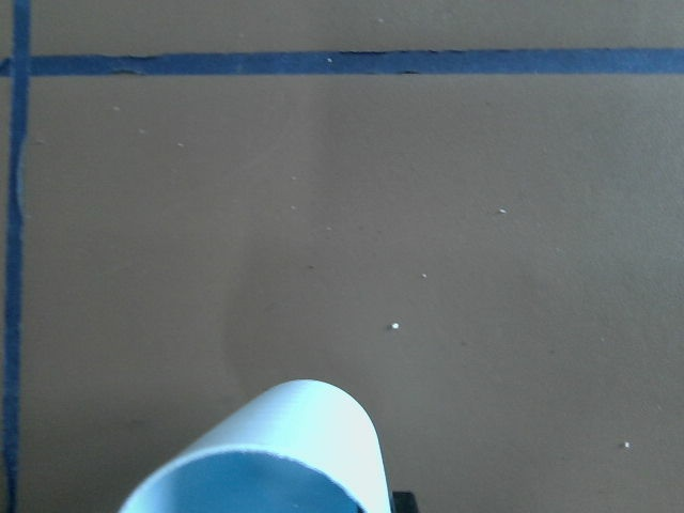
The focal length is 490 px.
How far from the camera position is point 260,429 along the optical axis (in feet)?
0.42

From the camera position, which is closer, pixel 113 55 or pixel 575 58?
pixel 575 58

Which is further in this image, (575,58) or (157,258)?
(157,258)

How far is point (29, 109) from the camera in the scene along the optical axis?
0.785 ft

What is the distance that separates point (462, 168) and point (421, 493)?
14.2 centimetres

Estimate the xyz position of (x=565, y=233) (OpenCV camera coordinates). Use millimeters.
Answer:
(92, -9, 204)

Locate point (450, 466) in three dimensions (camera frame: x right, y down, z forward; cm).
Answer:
(4.6, 9.2, 21.4)

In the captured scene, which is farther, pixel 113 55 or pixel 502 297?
pixel 113 55

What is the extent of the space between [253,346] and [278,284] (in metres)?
0.03

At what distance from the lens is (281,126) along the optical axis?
0.725 feet

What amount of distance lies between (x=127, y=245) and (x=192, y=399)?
7.9 cm

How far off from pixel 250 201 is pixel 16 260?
0.12 meters

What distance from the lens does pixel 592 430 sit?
205 millimetres

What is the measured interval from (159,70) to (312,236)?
4.15 inches

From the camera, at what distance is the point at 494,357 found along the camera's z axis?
8.27 inches

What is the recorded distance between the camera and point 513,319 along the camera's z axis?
8.21 inches

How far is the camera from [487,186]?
209mm

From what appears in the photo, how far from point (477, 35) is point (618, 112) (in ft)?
0.21

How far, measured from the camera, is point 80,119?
0.772 ft

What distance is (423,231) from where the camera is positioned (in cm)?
21.3

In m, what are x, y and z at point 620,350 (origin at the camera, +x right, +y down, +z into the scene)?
(0.114, 0.039, 0.203)
